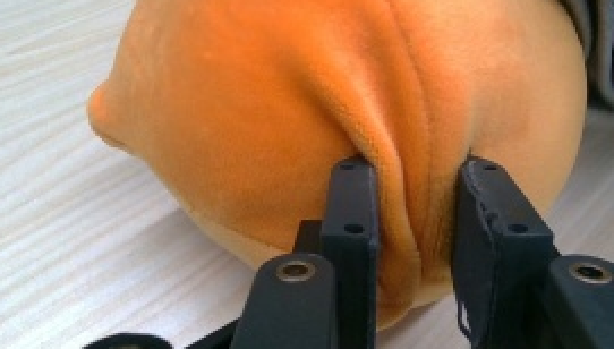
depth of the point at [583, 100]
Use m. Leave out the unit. 0.130
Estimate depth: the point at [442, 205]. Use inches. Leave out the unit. 3.8
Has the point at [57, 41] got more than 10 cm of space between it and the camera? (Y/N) Y
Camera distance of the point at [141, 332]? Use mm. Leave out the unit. 157
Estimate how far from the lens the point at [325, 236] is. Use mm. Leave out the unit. 77
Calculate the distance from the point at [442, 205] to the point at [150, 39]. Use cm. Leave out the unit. 7.6
